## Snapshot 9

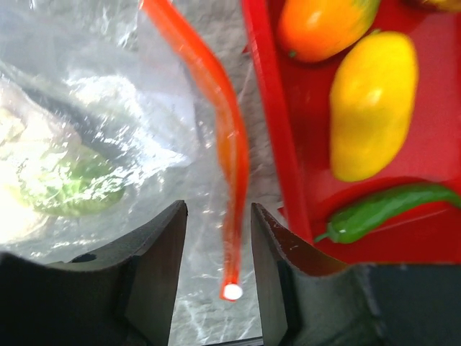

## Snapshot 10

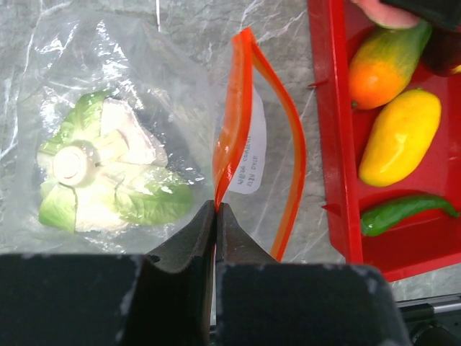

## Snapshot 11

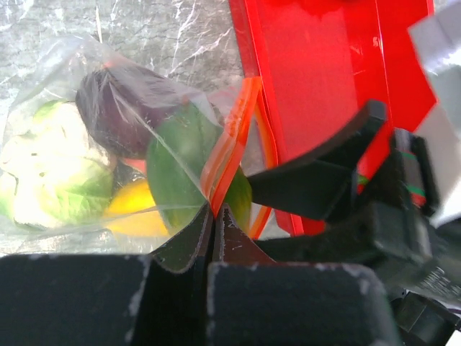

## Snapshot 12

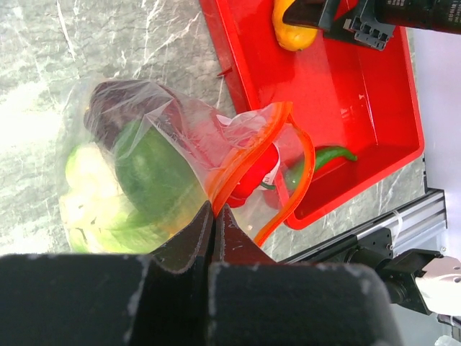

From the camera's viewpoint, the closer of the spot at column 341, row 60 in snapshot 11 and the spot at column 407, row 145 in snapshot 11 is the spot at column 407, row 145 in snapshot 11.
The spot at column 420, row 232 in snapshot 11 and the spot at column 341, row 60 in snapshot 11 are 15.4 inches apart.
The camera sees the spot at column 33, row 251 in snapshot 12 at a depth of 12.2 inches.
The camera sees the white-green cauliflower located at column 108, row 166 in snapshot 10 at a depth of 8.8 inches.
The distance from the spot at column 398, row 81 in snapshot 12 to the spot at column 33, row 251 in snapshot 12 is 21.0 inches.
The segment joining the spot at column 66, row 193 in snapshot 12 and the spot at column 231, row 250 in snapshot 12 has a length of 10.8 inches.
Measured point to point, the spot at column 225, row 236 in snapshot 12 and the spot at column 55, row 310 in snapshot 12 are 2.7 inches apart.
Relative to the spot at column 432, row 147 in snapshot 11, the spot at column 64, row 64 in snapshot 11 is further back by 6.9 inches.
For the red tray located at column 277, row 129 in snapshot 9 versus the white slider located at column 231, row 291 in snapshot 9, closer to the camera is the red tray.
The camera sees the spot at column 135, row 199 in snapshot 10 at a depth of 9.1 inches.
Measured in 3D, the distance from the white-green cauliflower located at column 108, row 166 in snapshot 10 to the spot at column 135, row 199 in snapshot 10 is 1.3 inches.
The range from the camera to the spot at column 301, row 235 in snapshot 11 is 5.6 inches.
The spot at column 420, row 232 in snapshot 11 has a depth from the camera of 4.1 inches.
